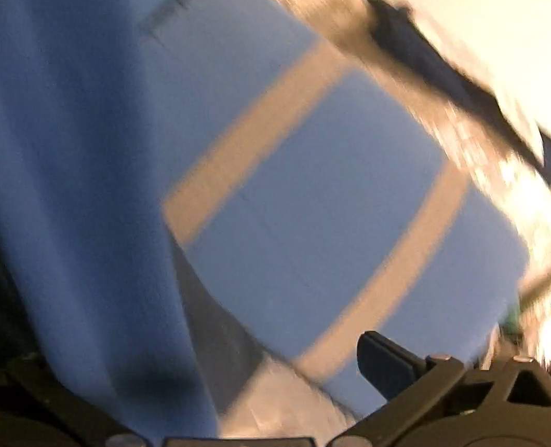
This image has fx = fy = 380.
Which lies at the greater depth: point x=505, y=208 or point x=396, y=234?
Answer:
point x=505, y=208
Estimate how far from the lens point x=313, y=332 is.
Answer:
around 40.4 cm
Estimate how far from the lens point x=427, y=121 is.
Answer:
around 52.4 cm
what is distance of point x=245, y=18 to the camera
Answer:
around 39.5 cm
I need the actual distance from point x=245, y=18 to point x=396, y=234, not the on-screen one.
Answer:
around 29.2 cm
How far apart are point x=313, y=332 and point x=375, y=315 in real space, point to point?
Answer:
around 7.1 cm
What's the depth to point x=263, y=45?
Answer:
around 39.5 cm
